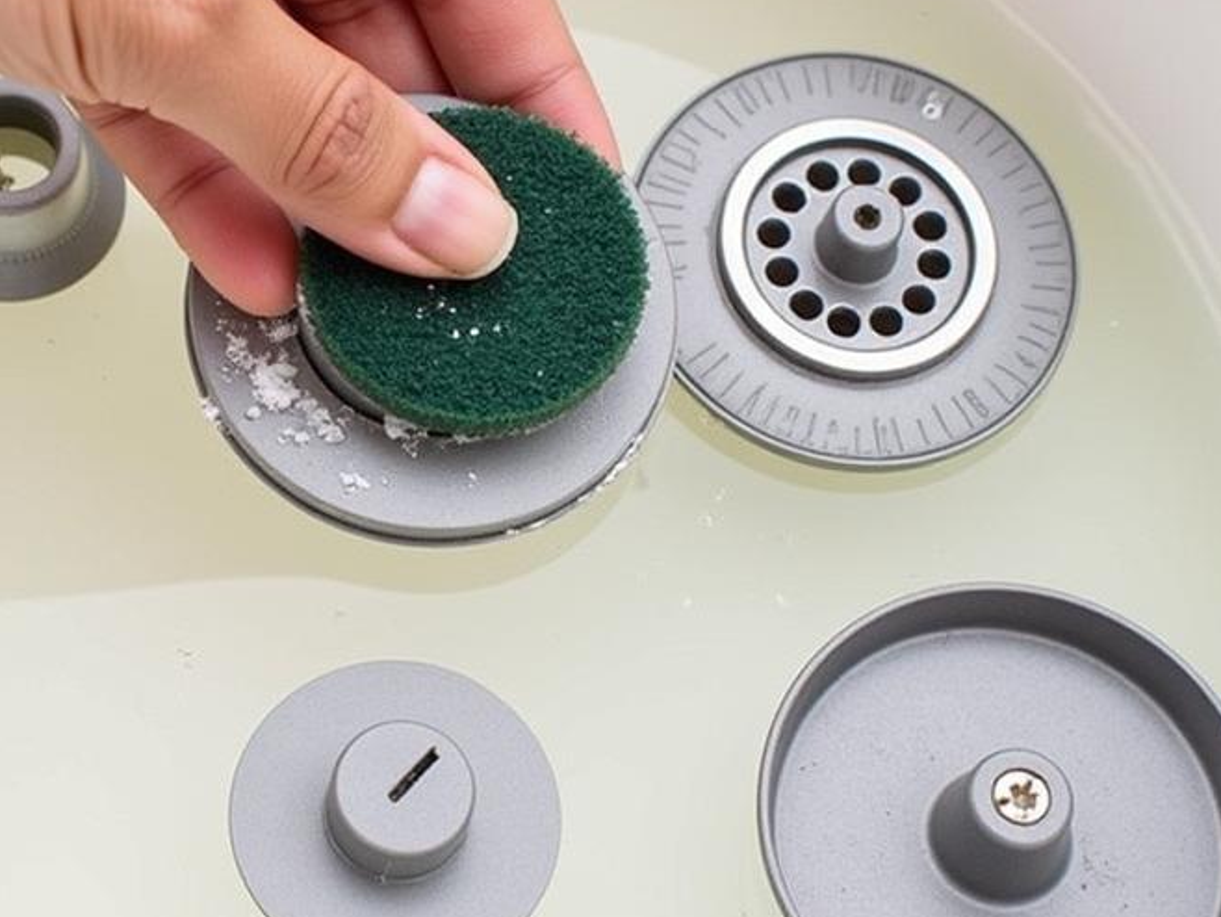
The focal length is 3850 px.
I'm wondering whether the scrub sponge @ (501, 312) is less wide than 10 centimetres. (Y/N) Y
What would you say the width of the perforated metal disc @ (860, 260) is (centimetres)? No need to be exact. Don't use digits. eight centimetres
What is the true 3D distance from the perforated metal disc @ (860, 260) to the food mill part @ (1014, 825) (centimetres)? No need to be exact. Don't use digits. eleven centimetres
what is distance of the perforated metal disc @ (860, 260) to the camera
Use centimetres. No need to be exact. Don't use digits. seventy-one centimetres
